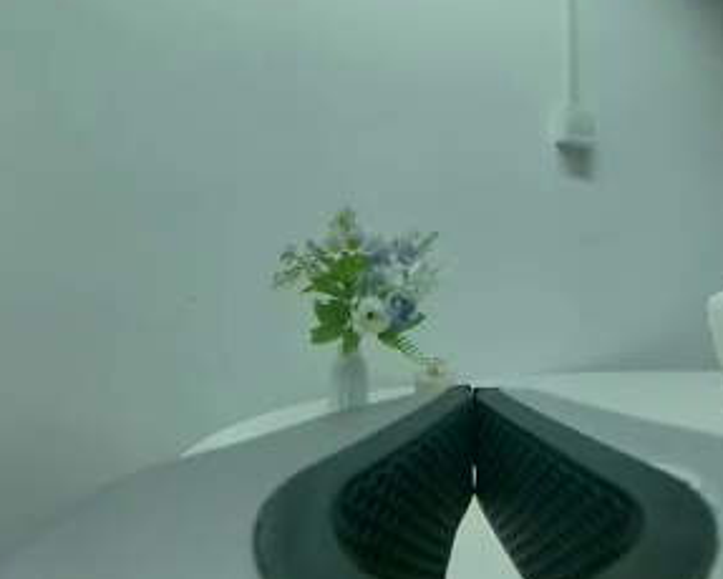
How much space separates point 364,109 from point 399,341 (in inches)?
18.39

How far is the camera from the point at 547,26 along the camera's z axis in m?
0.69

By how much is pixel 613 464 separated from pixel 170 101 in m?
0.82

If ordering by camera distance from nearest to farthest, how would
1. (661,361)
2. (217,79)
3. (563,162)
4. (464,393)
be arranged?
(464,393) < (217,79) < (563,162) < (661,361)

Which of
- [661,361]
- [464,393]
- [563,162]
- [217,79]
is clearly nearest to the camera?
[464,393]

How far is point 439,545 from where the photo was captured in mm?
94

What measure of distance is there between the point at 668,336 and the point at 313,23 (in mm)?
1177

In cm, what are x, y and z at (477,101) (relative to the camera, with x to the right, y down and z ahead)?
(23.3, -39.5, 70.6)

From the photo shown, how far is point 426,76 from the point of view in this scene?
691 mm

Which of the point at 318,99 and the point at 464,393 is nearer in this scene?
the point at 464,393

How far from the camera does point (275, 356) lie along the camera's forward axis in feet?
2.43

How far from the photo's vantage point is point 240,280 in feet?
2.35

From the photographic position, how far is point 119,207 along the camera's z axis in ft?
2.24

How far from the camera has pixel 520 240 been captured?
2.477ft

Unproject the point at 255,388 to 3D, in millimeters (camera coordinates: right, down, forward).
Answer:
(-201, 189, 746)

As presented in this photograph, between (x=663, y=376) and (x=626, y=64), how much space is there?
2.711ft

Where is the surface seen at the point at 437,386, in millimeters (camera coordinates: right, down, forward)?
(113, 154, 594)

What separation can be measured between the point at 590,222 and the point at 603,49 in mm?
479

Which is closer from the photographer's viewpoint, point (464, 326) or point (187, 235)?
point (187, 235)

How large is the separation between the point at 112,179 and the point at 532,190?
2.784ft

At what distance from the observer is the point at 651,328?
2.692 ft

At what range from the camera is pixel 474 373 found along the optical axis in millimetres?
784
